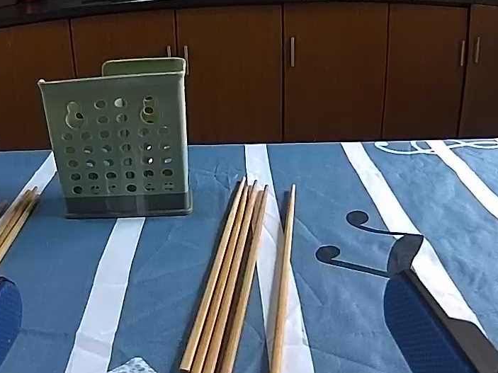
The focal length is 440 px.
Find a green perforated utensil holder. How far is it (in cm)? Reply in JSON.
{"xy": [116, 129], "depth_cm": 39.5}
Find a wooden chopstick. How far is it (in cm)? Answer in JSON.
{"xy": [289, 221], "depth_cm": 40.2}
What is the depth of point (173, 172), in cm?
41.7
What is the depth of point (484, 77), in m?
1.590
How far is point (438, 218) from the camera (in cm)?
39.7
